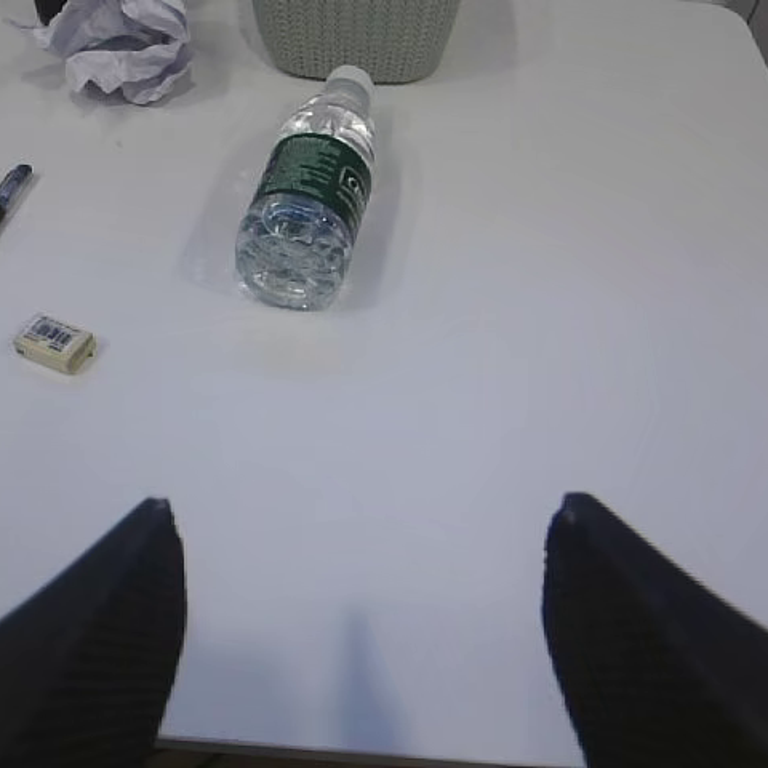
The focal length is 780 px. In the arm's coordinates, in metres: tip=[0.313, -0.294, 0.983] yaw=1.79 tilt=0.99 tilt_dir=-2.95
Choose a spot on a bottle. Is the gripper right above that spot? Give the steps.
Bottle: at (300, 224)
Going straight down, the gripper lands at: (325, 721)
Gap right in the picture ≈ -0.017 m
Gap up in the picture ≈ 0.224 m
Picture right, in the arm's axes = (cos(yaw), sin(yaw)) = (cos(1.79), sin(1.79)) = (-0.217, 0.976)
Picture up, in the arm's axes = (-sin(yaw), cos(yaw)) = (-0.976, -0.217)
Move = gap right × picture right + gap up × picture up = -0.017 × (-0.217, 0.976) + 0.224 × (-0.976, -0.217) = (-0.215, -0.065) m
Target = tip + move = (0.313, -0.294) + (-0.215, -0.065) = (0.098, -0.359) m
Length of the move = √((-0.215)² + (-0.065)²) = 0.225 m
Lined up (within 0.02 m)? 0.225 ≥ 0.02, so no
